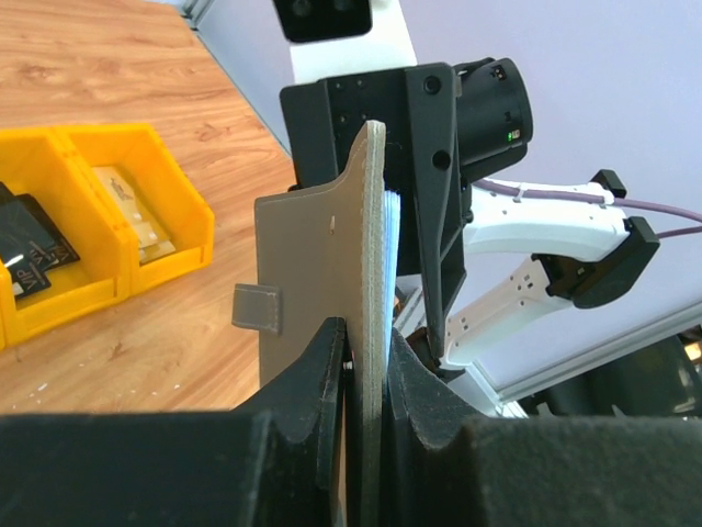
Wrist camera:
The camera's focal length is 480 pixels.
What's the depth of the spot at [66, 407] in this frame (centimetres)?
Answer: 43.0
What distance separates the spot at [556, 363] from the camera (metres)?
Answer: 0.935
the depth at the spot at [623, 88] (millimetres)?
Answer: 726
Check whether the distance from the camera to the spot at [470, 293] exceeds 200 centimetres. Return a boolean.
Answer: false
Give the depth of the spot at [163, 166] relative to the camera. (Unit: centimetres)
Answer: 57.6
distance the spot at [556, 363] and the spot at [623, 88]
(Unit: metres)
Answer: 0.522
